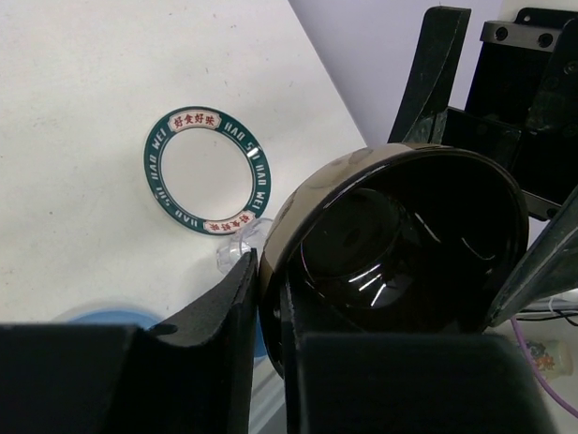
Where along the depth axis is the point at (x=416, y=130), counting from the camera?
About 190mm
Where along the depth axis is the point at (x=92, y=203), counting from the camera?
About 452mm
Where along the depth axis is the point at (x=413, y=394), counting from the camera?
About 29mm
